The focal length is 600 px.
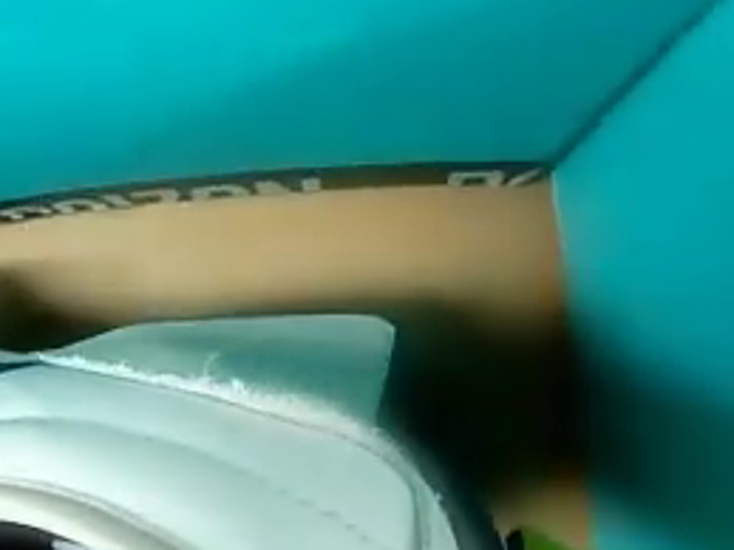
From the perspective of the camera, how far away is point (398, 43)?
10.6 centimetres

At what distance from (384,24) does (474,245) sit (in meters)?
0.109

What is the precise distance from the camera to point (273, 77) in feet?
0.384

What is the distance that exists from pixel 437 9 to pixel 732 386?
9.0 cm

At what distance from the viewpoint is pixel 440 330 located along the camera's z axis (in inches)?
7.60

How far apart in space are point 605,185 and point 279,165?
0.092 metres

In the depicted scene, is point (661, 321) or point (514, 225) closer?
point (661, 321)

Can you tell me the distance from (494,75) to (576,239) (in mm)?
78

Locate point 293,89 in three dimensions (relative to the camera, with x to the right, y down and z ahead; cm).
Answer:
(-1.7, -3.9, 12.3)

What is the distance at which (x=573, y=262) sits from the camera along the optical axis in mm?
186

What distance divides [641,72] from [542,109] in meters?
0.029

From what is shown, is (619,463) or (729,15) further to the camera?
(619,463)

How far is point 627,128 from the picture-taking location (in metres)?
0.132

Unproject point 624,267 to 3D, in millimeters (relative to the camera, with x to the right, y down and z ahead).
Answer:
(67, -2, 145)

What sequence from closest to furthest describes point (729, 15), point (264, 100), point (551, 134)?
point (729, 15), point (264, 100), point (551, 134)

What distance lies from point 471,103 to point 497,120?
0.014 metres

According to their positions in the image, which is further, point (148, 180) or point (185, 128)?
point (148, 180)

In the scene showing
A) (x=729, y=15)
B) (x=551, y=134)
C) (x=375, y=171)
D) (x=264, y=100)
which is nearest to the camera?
(x=729, y=15)

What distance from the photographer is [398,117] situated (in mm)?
142

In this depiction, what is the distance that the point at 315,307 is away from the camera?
0.194 meters

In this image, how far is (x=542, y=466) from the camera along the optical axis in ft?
0.616

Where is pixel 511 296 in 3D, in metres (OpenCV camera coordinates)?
(0.048, 0.007, 0.195)

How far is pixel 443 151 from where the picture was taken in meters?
0.167
